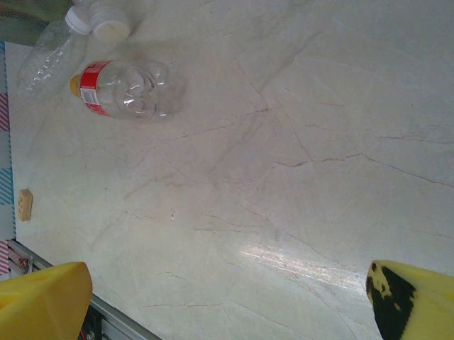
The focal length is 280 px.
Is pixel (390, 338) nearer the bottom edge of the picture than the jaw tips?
Yes.

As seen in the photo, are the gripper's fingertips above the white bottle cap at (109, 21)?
No.

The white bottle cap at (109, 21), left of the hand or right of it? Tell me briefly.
The white bottle cap at (109, 21)? left.

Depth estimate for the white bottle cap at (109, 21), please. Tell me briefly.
Close to 11.5 inches.

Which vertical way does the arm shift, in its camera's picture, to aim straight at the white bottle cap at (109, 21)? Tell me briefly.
Up.

